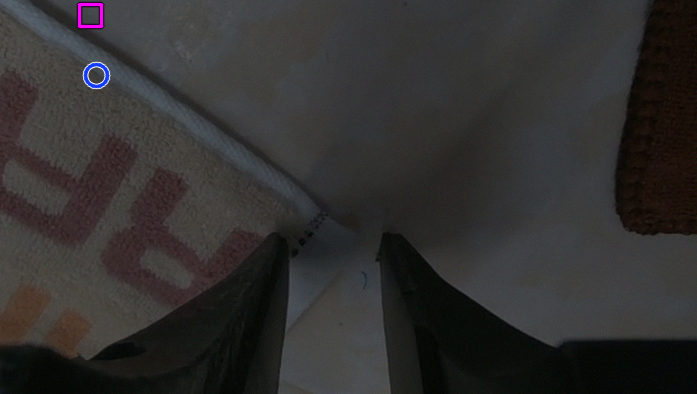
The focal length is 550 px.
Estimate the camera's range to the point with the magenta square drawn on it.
approx. 12.3 cm
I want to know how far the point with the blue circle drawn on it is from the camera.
approx. 13.1 cm
